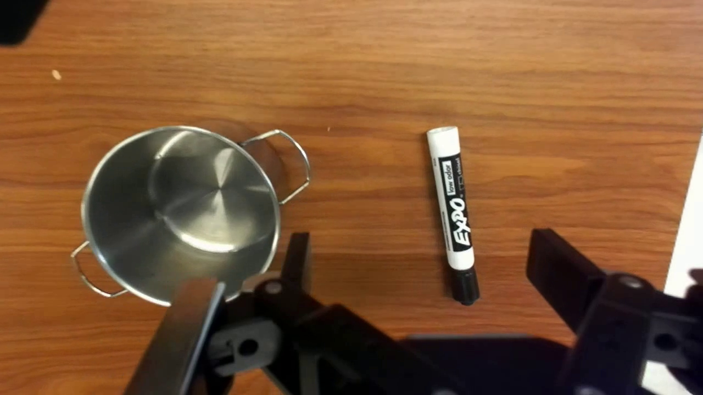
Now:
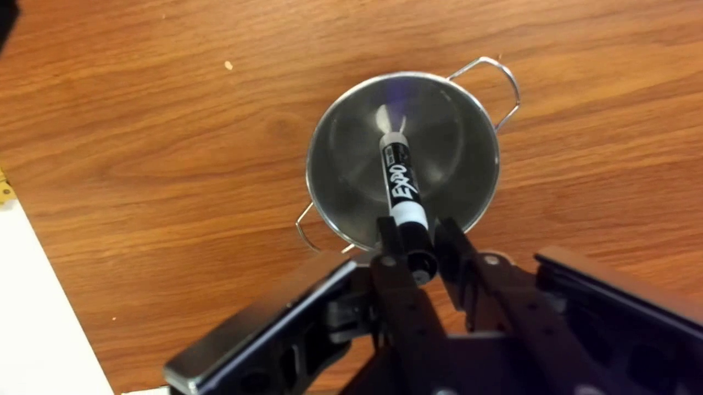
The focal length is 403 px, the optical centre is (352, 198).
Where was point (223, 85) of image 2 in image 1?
[48, 93]
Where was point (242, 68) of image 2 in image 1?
[71, 81]
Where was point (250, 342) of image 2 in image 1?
on the gripper
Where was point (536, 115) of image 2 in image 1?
[356, 189]
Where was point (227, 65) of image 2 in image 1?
[55, 74]
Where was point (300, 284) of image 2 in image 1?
on the gripper
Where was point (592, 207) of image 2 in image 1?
[399, 284]
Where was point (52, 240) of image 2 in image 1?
out of view
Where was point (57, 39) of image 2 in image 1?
out of view
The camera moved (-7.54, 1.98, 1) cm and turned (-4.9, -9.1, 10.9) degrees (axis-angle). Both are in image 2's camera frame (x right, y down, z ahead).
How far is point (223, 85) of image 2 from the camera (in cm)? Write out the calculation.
Same point in image 1: (48, 93)
Lens distortion: small
Without the rotation = (48, 93) rotated by (4.9, 9.1, -10.9) degrees = (118, 118)
Disparity in x = 118 - 223 = -105 px
Pixels from centre = 118 - 352 = -234 px
Depth = (focal length × move right - pixels from centre × move ahead) / disparity = (403 × (-7.54) - (-234) × 1) / (-105) = (-3038.62 - (-234)) / (-105) = -2804.62 / (-105) = 26.7 cm
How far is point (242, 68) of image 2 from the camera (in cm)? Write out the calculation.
Same point in image 1: (71, 81)
Lens distortion: small
Without the rotation = (71, 81) rotated by (4.9, 9.1, -10.9) degrees = (134, 102)
Disparity in x = 134 - 242 = -108 px
Pixels from centre = 134 - 352 = -218 px
Depth = (focal length × move right - pixels from centre × move ahead) / disparity = (403 × (-7.54) - (-218) × 1) / (-108) = (-3038.62 - (-218)) / (-108) = -2820.62 / (-108) = 26.1 cm
